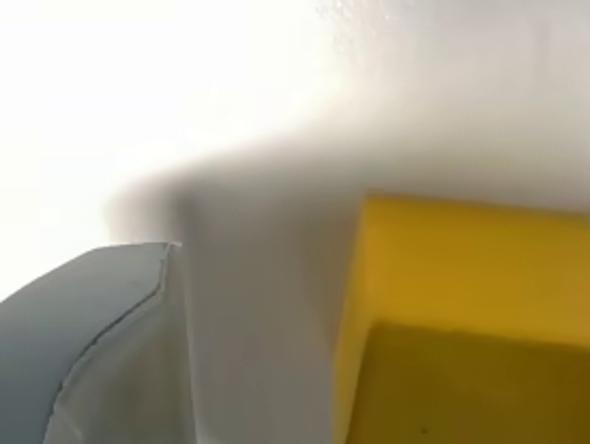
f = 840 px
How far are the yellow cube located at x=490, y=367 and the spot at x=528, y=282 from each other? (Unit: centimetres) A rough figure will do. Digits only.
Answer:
2
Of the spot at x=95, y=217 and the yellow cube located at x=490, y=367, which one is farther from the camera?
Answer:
spot at x=95, y=217
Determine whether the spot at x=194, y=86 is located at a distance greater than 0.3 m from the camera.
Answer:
Nope.
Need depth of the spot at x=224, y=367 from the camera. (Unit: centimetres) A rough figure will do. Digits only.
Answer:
17
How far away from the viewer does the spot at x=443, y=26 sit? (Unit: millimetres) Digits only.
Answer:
135
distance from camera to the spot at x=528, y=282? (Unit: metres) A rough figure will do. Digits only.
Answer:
0.12
